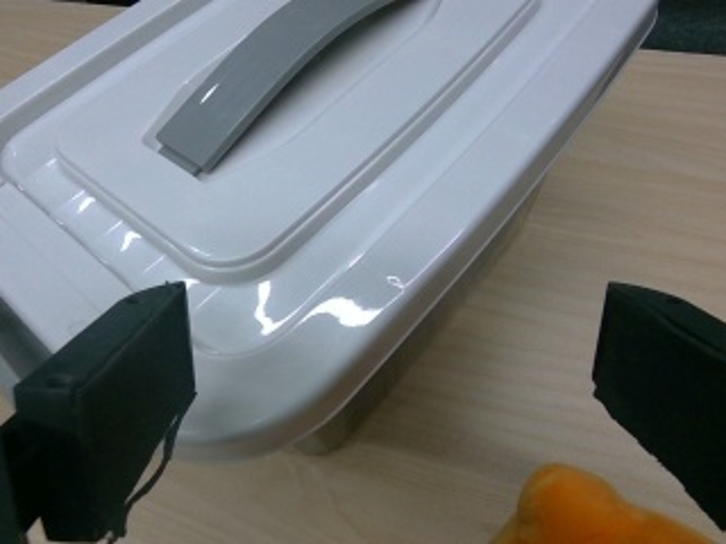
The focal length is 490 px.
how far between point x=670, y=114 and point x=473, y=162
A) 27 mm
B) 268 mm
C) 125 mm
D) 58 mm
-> B
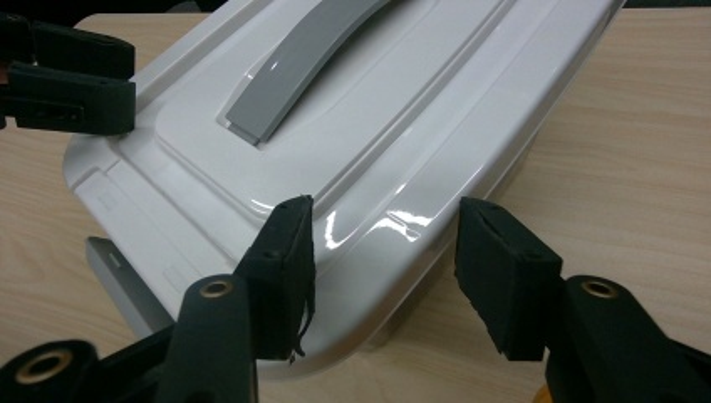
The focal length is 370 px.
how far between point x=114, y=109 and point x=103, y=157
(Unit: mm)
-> 20 mm
